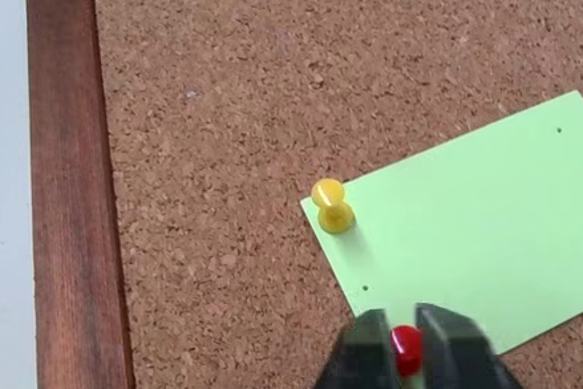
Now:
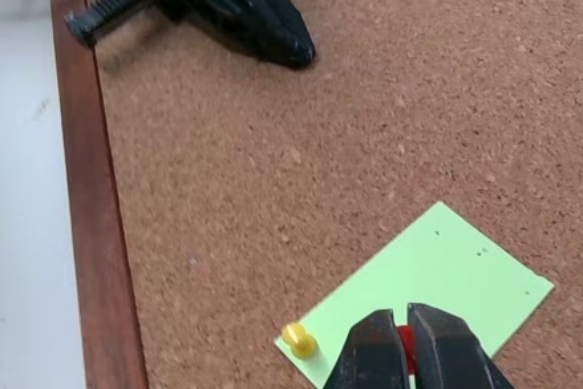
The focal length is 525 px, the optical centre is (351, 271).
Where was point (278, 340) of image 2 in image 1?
[303, 201]
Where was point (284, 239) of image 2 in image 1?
[317, 79]
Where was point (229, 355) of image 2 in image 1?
[232, 219]
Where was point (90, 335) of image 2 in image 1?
[44, 174]
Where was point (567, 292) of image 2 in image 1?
out of view
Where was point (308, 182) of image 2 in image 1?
[354, 12]
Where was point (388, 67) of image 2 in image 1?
out of view
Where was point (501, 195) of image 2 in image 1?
out of view
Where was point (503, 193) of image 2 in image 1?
out of view
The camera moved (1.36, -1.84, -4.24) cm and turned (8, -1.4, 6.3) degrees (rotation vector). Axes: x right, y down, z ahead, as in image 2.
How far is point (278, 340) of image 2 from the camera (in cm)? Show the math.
In image 1: (303, 201)
Lens distortion: small
With the camera's turn undone = (303, 201) rotated by (-8, 1.4, -6.3) degrees = (313, 280)
Parallax in y = 280 - 340 = -60 px
Pixels from centre = 280 - 271 = 9 px
Depth = (focal length × move down - pixels from centre × move ahead) / parallax = (525 × (-1.84) - 9 × (-4.24)) / (-60) = (-966 - (-38.16)) / (-60) = -927.84 / (-60) = 15.5 cm
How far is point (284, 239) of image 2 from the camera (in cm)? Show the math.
In image 1: (317, 79)
Lens distortion: small
With the camera's turn undone = (317, 79) rotated by (-8, 1.4, -6.3) degrees = (315, 163)
Parallax in y = 163 - 239 = -76 px
Pixels from centre = 163 - 271 = -108 px
Depth = (focal length × move down - pixels from centre × move ahead) / parallax = (525 × (-1.84) - (-108) × (-4.24)) / (-76) = (-966 - 457.92) / (-76) = -1423.92 / (-76) = 18.7 cm
